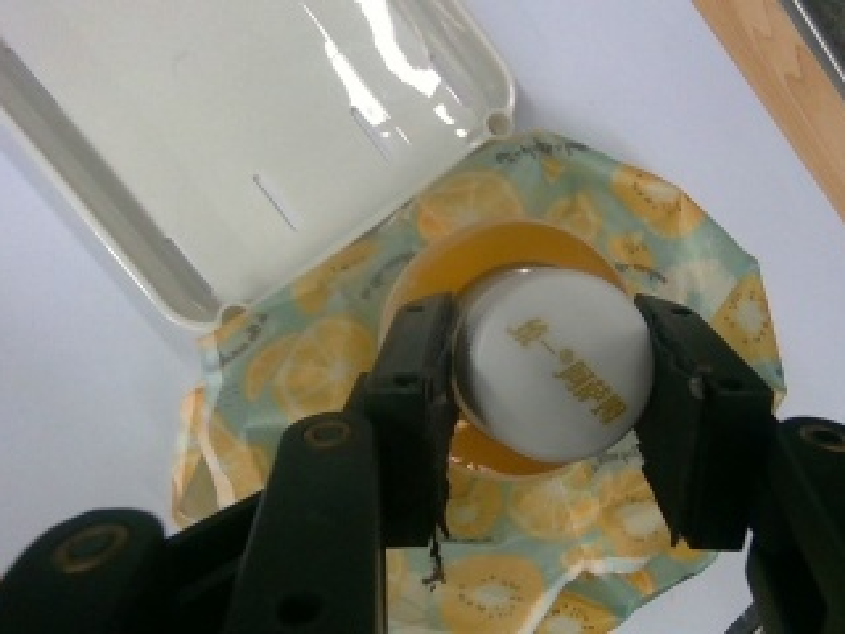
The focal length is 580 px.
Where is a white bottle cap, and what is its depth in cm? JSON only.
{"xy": [553, 355], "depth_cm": 9.2}
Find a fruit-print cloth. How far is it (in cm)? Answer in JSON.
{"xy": [561, 556], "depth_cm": 25.7}
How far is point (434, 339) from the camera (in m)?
0.090
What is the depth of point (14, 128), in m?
0.250
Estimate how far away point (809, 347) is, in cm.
37.3
